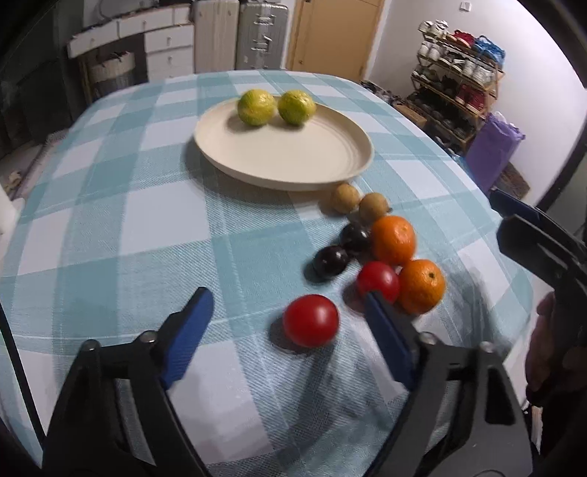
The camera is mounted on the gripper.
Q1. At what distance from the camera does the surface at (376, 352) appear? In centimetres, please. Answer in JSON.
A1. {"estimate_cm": 13.2}

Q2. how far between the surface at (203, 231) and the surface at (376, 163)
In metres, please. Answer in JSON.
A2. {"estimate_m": 0.215}

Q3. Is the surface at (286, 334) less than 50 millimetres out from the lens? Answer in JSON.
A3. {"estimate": false}

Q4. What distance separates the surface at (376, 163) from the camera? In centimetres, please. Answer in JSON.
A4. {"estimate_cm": 26.1}

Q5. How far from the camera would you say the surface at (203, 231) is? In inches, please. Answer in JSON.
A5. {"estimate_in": 6.5}

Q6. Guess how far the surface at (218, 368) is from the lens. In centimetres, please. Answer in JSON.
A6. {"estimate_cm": 11.3}

